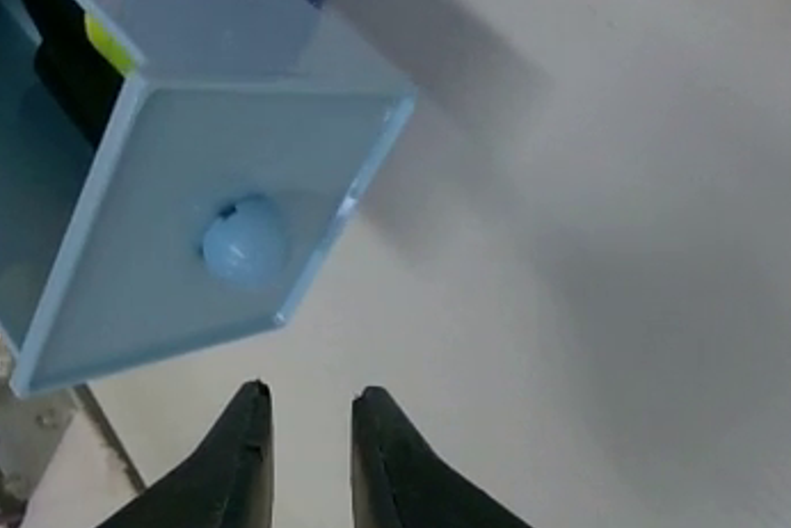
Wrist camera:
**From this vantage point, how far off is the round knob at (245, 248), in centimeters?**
Maybe 18.4 cm.

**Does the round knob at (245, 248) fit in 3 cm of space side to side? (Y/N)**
Y

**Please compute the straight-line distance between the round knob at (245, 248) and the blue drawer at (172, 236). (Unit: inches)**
Estimated: 0.6 in.

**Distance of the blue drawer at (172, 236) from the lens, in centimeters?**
The depth is 17.8 cm.

